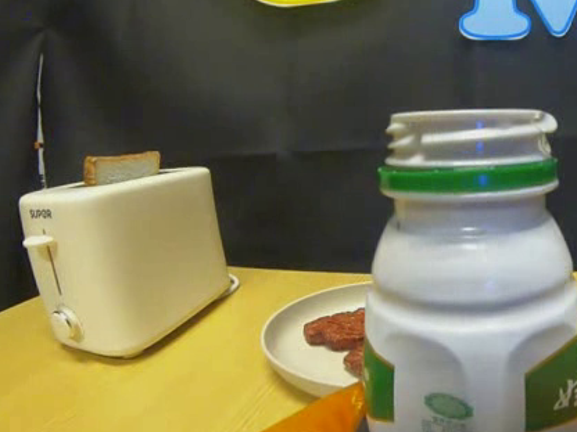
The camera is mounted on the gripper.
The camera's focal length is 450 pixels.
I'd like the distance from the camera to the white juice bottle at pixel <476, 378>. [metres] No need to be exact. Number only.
0.08

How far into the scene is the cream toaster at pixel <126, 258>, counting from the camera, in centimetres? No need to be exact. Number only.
36

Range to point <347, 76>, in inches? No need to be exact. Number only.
25

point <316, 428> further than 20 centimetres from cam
no

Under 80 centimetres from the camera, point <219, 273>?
yes

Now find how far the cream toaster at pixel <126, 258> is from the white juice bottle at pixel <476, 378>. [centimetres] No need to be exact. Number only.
33

